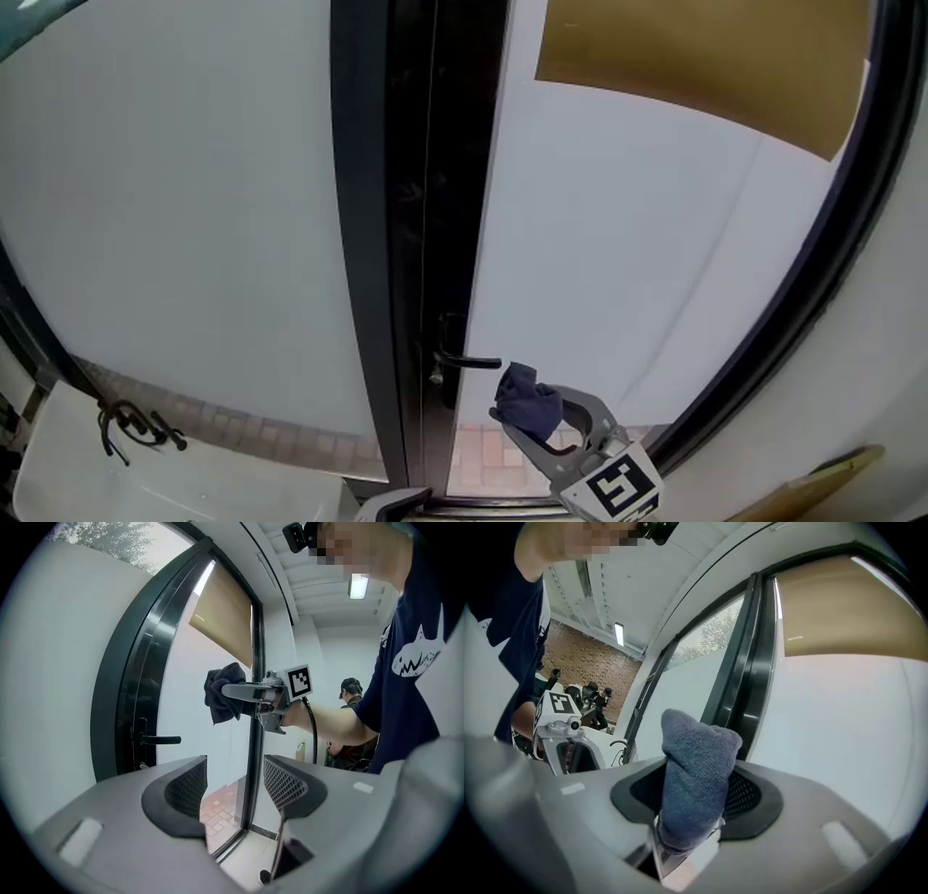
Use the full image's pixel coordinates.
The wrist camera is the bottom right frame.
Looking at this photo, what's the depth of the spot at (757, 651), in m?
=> Estimated at 0.338 meters.
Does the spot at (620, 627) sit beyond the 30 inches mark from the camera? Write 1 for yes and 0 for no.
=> 1
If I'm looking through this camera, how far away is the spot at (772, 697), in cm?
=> Roughly 27.0 centimeters from the viewpoint.
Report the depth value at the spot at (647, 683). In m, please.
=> Its depth is about 2.476 meters.
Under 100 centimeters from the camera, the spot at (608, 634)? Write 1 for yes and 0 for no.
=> 0
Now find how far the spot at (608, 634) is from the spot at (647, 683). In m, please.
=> Close to 2.522 meters.
